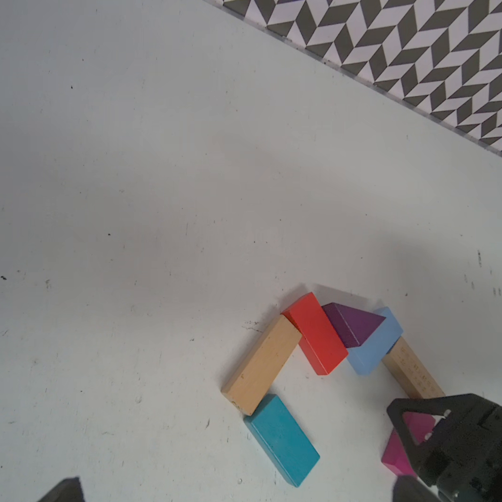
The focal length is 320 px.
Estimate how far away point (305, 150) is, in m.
0.334
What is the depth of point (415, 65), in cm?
37.2
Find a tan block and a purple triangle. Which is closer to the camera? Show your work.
Tan block: pixel (246, 388), depth ≈ 23.5 cm
Purple triangle: pixel (353, 322), depth ≈ 26.5 cm
Comparison: 23.5 < 26.5
Answer: tan block
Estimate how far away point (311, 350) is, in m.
0.263
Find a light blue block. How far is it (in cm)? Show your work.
Location: (274, 428)
Edge pixels: (258, 405), (307, 473)
Apparent span = √((307 − 258)² + (473 − 405)²) = 84 px
Physical span ≈ 6.1 cm
Depth = focal length × physical span ÷ apparent span = 320 × 6.1 ÷ 84 = 23.2 cm
